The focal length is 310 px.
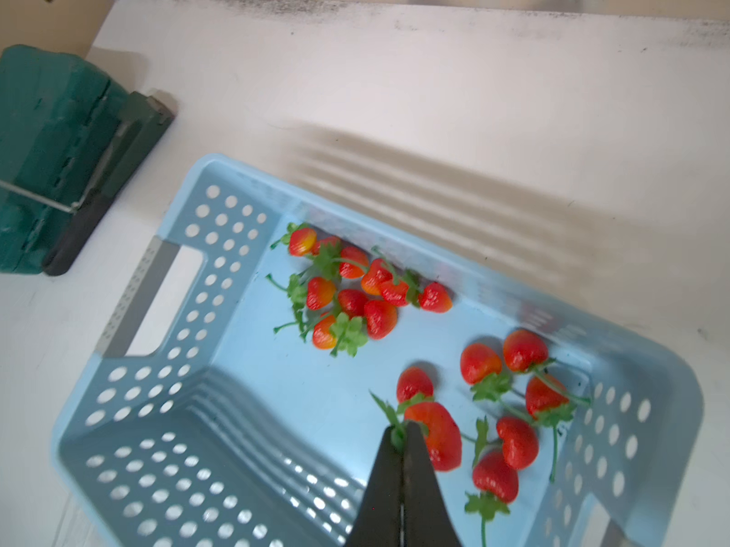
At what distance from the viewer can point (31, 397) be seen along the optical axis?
13.87 inches

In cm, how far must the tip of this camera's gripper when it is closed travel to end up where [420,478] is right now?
2.5

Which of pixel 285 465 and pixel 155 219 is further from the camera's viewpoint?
pixel 155 219

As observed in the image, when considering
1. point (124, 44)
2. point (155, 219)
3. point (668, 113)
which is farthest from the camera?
point (124, 44)

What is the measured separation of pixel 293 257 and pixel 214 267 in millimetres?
59

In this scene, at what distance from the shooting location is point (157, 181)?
1.178 ft

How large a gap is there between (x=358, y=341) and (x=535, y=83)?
23.4cm

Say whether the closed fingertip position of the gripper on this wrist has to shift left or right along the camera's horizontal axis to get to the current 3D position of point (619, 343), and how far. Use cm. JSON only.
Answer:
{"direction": "right", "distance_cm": 9.8}

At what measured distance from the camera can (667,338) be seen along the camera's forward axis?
0.552 feet

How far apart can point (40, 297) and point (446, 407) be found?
464 mm

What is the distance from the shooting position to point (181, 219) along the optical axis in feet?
0.705

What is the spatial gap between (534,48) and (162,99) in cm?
40.9

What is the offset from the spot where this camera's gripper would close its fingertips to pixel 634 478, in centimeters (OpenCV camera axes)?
(9.6, 2.5, 1.6)

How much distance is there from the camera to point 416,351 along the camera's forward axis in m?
0.216

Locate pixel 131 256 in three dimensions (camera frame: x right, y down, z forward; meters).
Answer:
(-0.245, -0.016, 0.348)

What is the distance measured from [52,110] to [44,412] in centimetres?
29.9

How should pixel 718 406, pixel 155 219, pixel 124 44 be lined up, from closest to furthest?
1. pixel 718 406
2. pixel 155 219
3. pixel 124 44

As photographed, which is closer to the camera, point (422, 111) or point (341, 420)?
point (341, 420)

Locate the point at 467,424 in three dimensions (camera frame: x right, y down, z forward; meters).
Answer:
(0.068, 0.092, 0.195)

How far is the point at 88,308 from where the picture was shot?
35.2 cm

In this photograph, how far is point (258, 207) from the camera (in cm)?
25.9

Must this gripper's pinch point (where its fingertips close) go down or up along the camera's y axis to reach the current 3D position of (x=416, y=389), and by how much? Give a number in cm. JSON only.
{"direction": "down", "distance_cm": 2.2}

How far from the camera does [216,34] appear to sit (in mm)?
382

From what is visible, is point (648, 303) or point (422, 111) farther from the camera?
point (422, 111)

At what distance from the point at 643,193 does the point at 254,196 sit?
0.275 m

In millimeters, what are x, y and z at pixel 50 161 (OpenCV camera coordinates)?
(-346, -116, 372)

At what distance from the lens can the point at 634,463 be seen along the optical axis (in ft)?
0.376
